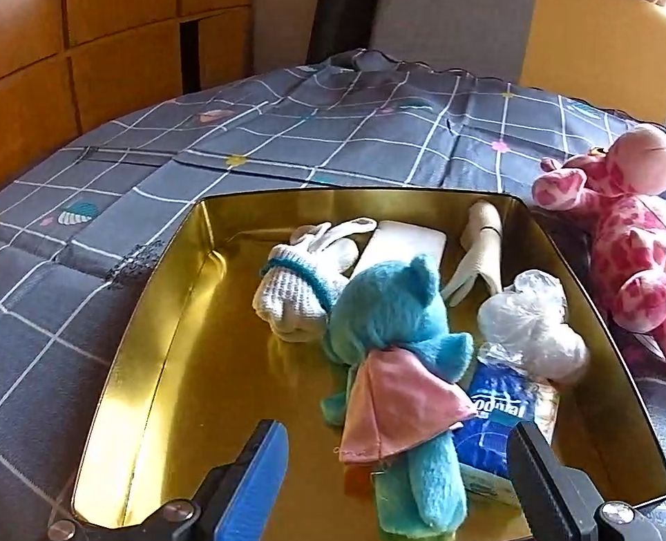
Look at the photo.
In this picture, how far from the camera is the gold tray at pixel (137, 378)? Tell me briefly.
The estimated depth of the gold tray at pixel (137, 378) from the camera is 8.9 in.
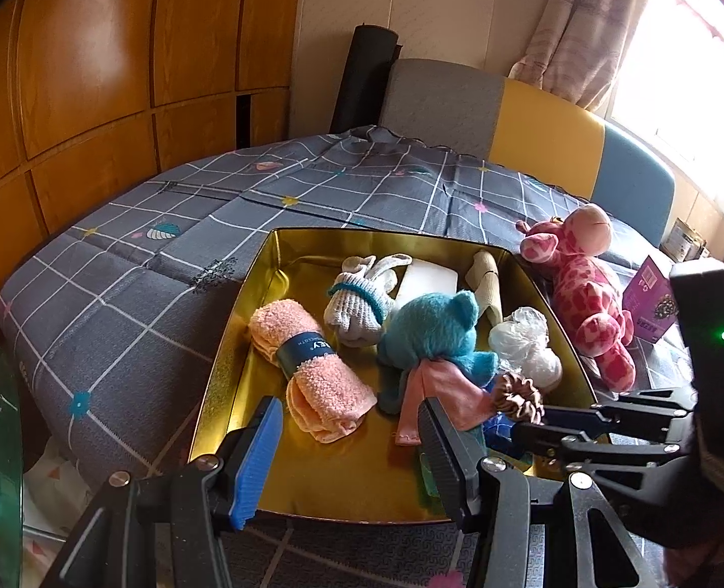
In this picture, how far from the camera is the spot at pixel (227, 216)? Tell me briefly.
The estimated depth of the spot at pixel (227, 216) from the camera is 16.8 in.
